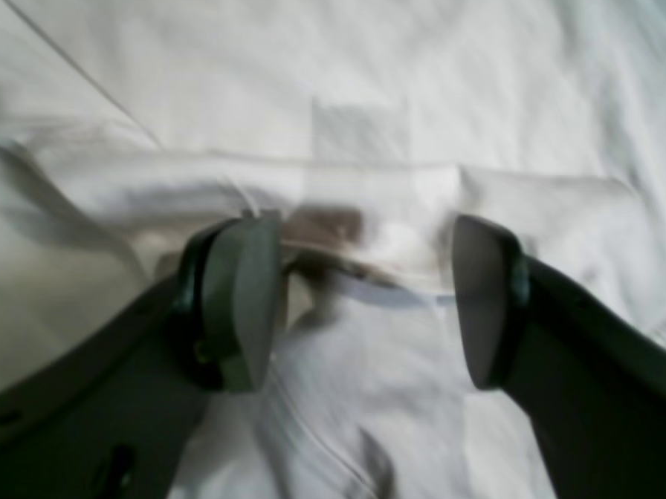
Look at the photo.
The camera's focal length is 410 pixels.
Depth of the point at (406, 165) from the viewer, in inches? 5.8 inches.
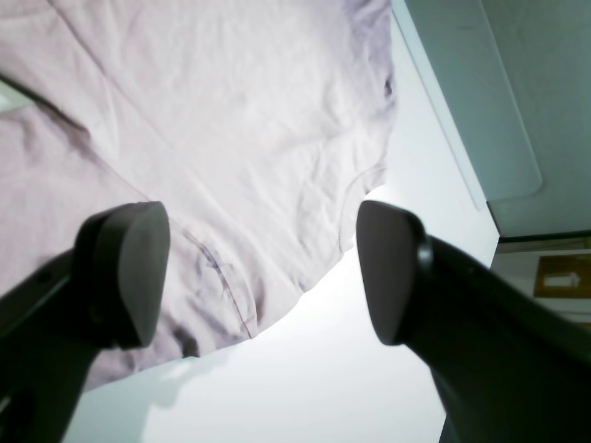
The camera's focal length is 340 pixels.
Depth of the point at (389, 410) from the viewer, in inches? 19.0 inches.
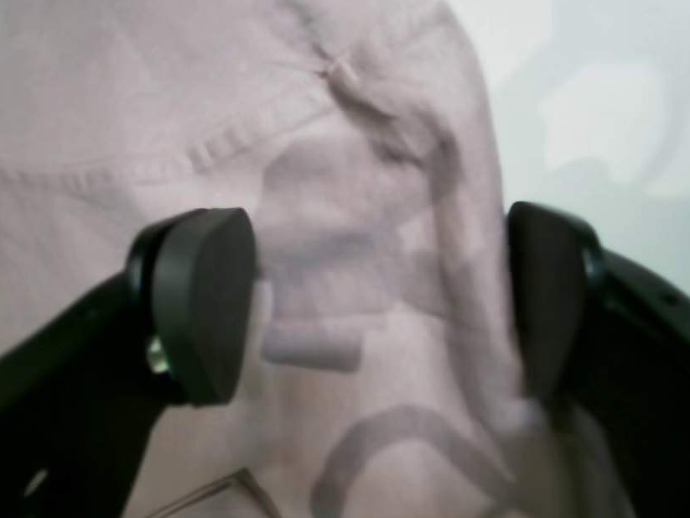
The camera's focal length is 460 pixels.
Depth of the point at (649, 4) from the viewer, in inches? 3.4 inches.
